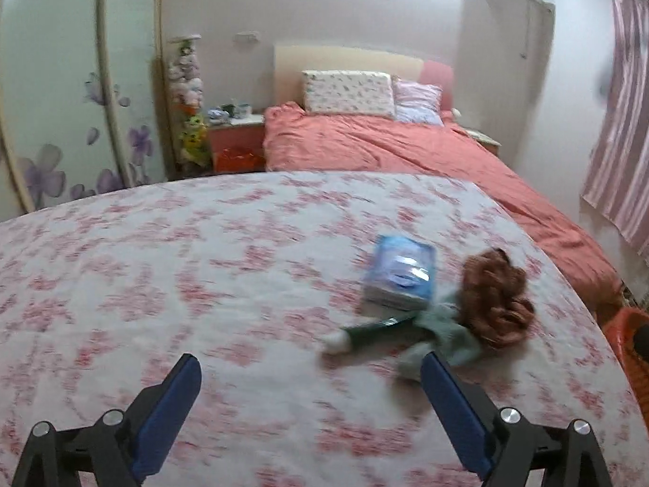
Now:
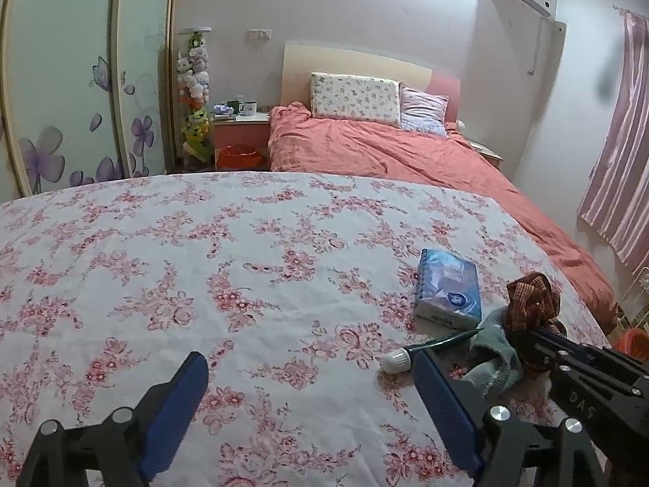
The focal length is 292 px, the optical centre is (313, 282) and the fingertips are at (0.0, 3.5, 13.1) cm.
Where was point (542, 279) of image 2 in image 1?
[500, 256]
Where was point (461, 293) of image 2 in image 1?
[411, 275]
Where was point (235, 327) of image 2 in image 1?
[195, 315]
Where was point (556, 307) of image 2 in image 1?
[521, 285]
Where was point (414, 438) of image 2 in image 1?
[350, 415]
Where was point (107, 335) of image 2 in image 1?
[93, 327]
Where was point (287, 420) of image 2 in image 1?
[231, 394]
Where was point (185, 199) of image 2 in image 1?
[165, 206]
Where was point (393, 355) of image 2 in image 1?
[331, 336]
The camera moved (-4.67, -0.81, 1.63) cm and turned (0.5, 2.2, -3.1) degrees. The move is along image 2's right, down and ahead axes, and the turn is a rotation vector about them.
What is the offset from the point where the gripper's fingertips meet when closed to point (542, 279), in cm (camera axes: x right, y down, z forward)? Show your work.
Match in image 1: (500, 256)
Lens distortion: too large to triangulate
Depth by eye: about 18.3 cm
Right of the camera: about 18.6 cm
Down from the camera: about -0.2 cm
From the fingertips = (right, down, depth) - fingertips = (18.6, -0.2, 18.3) - (0.0, 3.5, 13.1) = (18.6, -3.7, 5.2) cm
Would the fingertips close on that exact spot? no
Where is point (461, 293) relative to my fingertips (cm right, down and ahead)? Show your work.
Match in image 1: (411, 275)
Lens distortion: too large to triangulate
Depth by eye: about 20.7 cm
Right of the camera: about 11.6 cm
Down from the camera: about 0.9 cm
From the fingertips = (right, down, depth) - fingertips = (11.6, 0.9, 20.7) - (0.0, 3.5, 13.1) = (11.6, -2.6, 7.6) cm
Would the fingertips close on that exact spot? no
